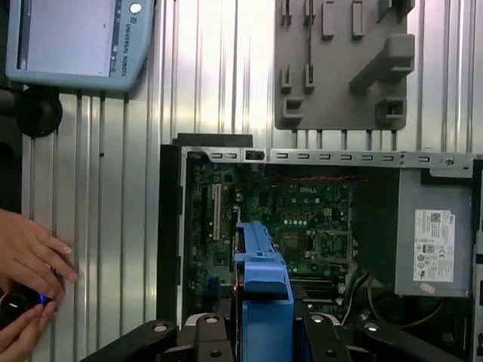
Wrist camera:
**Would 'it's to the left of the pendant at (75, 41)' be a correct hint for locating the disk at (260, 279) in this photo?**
no

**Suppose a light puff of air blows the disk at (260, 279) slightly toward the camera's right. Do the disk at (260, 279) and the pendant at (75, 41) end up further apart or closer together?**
further apart

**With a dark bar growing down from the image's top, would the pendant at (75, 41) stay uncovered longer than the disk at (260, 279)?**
no

